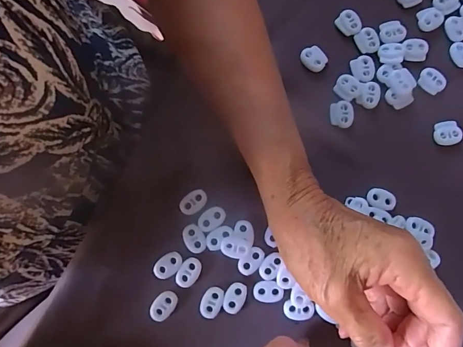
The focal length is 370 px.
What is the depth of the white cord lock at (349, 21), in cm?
31.8
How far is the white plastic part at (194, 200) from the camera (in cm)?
29.2
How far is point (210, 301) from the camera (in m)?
0.277
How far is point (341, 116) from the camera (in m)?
0.303
